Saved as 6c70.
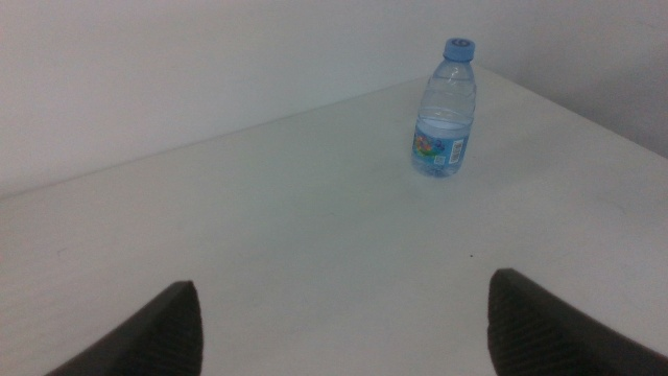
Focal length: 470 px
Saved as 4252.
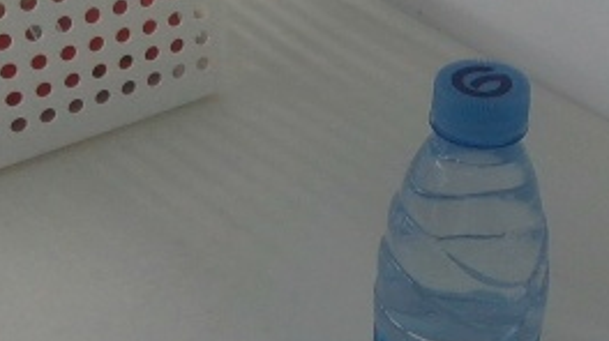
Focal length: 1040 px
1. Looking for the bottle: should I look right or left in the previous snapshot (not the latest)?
right
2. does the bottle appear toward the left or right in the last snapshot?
right
